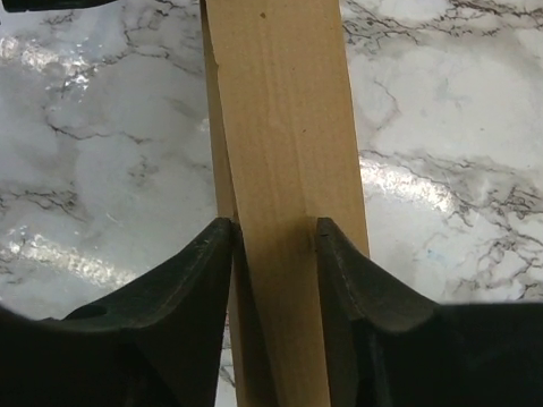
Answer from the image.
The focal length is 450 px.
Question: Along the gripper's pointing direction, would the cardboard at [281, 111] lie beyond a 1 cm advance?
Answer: Yep

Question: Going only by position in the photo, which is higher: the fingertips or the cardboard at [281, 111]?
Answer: The cardboard at [281, 111]

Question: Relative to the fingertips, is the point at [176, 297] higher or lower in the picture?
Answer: Lower

